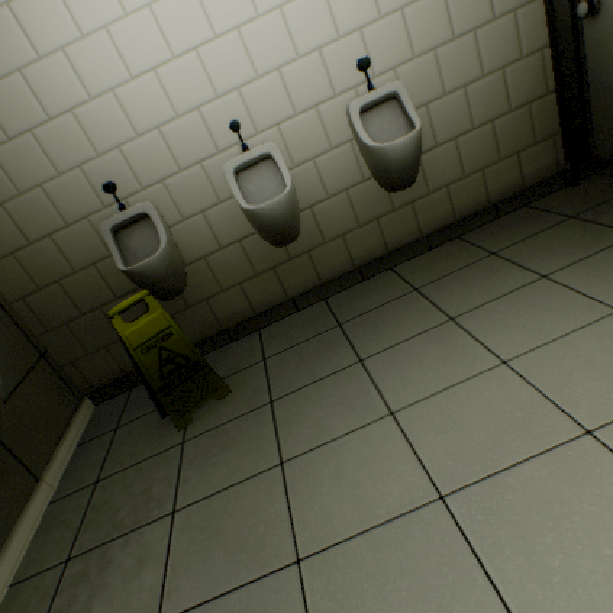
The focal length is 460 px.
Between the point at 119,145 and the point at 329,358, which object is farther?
the point at 119,145

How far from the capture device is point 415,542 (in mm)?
1286

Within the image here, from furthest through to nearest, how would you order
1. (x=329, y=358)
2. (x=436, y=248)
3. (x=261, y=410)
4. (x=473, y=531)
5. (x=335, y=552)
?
(x=436, y=248)
(x=329, y=358)
(x=261, y=410)
(x=335, y=552)
(x=473, y=531)

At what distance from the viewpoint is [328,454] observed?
179cm

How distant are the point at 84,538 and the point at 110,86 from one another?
7.58ft

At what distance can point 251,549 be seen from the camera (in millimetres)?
1509

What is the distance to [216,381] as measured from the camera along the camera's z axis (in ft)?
8.39

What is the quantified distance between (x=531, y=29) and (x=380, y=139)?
106cm

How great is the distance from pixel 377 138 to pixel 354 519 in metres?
2.26

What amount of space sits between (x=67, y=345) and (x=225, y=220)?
52.8 inches

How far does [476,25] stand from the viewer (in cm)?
287

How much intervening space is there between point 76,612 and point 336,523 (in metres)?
1.03

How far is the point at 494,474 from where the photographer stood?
4.56 ft

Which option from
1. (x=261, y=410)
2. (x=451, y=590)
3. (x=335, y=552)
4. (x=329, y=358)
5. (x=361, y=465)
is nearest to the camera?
(x=451, y=590)

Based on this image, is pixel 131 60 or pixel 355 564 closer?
pixel 355 564

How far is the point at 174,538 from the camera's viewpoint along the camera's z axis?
1714mm

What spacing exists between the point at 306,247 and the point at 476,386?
164 centimetres

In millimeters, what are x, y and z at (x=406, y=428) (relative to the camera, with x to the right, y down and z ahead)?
(389, 479, 1745)

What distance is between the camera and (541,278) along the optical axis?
2.32 m

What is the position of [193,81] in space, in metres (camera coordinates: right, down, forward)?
(-0.62, -1.21, 2.74)

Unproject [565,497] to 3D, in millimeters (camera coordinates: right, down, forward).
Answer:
(728, 539, 1227)

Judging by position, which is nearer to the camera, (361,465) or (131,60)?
(361,465)

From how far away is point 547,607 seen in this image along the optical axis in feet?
3.27
